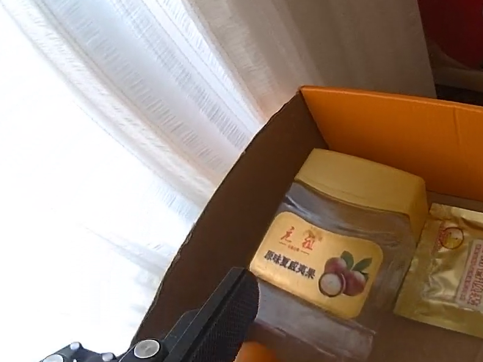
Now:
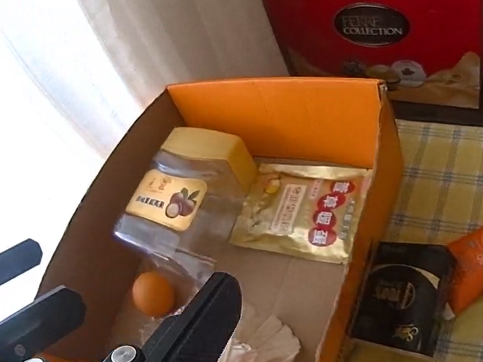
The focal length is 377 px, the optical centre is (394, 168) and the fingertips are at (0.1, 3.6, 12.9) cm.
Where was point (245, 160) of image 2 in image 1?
[422, 207]
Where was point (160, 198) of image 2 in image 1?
[307, 262]
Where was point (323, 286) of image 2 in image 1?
out of view
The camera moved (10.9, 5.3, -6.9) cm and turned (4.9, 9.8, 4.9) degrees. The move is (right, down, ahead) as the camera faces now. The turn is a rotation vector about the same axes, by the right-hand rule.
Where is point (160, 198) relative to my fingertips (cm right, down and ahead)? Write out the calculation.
Same point in image 1: (307, 262)
Lens distortion: large, but it mostly cancels out here
Corrected for the turn = (307, 262) rotated by (-4.9, -9.8, -4.9) degrees = (243, 314)
Shift in y = 314 - 198 = 116 px
Pixels from centre = 314 - 168 = 146 px
Depth = (focal length · move down - pixels from centre · move ahead) / shift = (377 · 5.3 - 146 · (-6.9)) / 116 = (1998.1 - (-1007.4)) / 116 = 3005.5 / 116 = 25.9 cm
Right of the camera ≈ -18.7 cm
Down from the camera ≈ 2.4 cm
From the fingertips = (right, down, depth) - fingertips = (-18.7, 2.4, 25.9) - (0.1, 3.6, 12.9) = (-18.8, -1.2, 13.0) cm
Between the fingers? no
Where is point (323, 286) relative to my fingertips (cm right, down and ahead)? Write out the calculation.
Same point in image 1: out of view, so can't triangulate
Depth ≈ 26.1 cm
Right of the camera ≈ -5.1 cm
Down from the camera ≈ 8.6 cm
From the fingertips = (right, down, depth) - fingertips = (-5.1, 8.6, 26.1) - (0.1, 3.6, 12.9) = (-5.2, 5.0, 13.2) cm
Between the fingers? no
